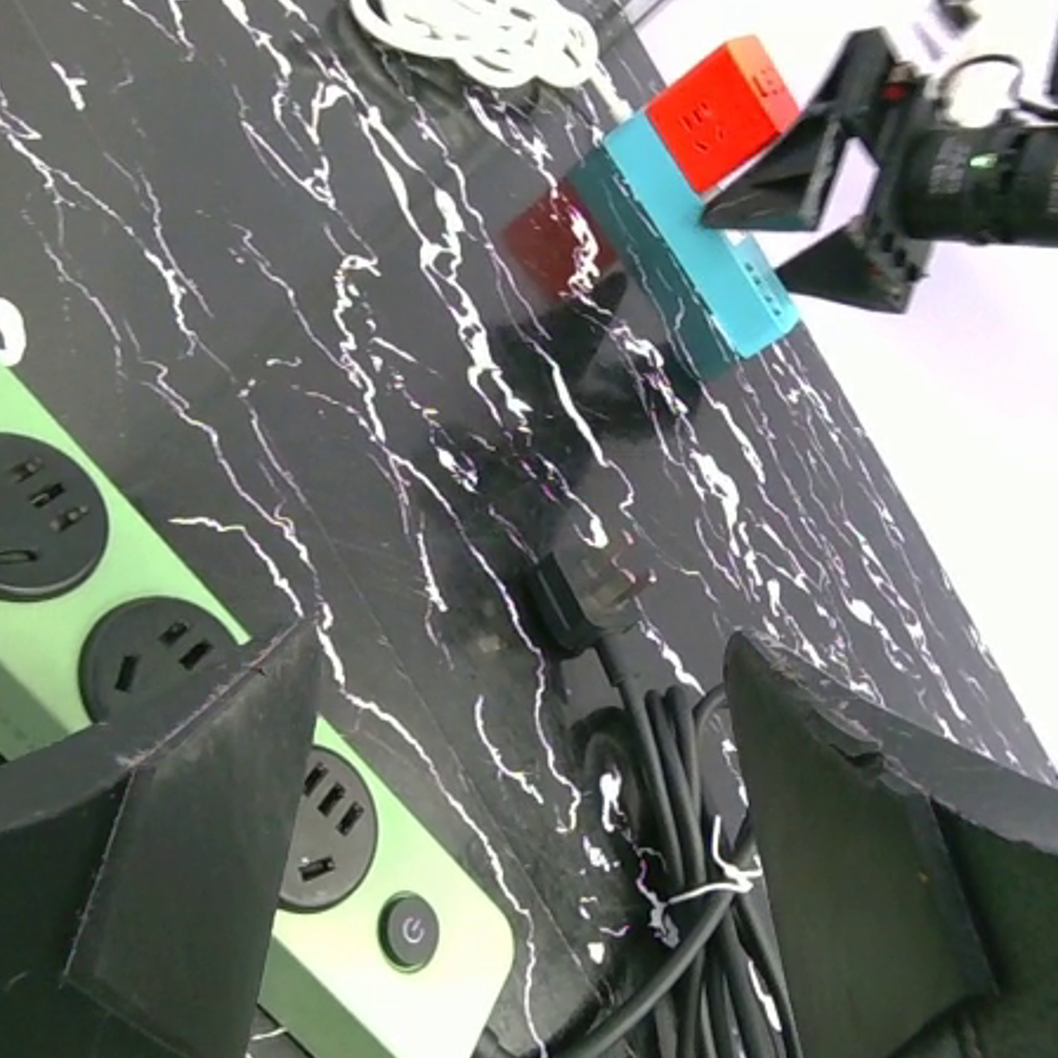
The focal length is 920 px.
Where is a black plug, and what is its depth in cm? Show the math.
Location: (584, 591)
Opposite edges: (540, 615), (631, 570)
Apparent span = √((631 - 540)² + (615 - 570)²) = 102 px
Actual span ≈ 3.7 cm
Distance from the camera = focal length × actual span / apparent span = 920 × 3.7 / 102 = 33.4 cm
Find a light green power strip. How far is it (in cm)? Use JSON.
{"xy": [388, 1028], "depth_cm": 19.9}
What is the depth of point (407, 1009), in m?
0.203
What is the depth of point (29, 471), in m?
0.191
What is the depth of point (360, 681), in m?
0.267
